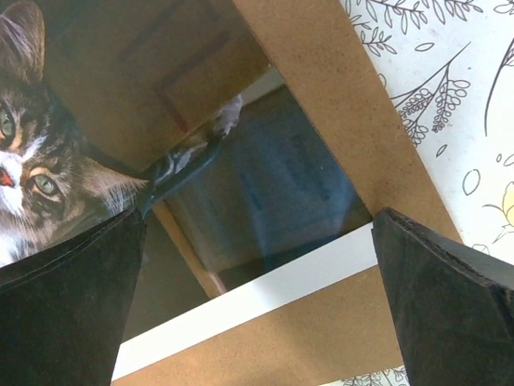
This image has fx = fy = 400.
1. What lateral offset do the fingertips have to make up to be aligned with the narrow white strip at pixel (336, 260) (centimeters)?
Right 3.2 cm
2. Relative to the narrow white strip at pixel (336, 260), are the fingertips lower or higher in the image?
Higher
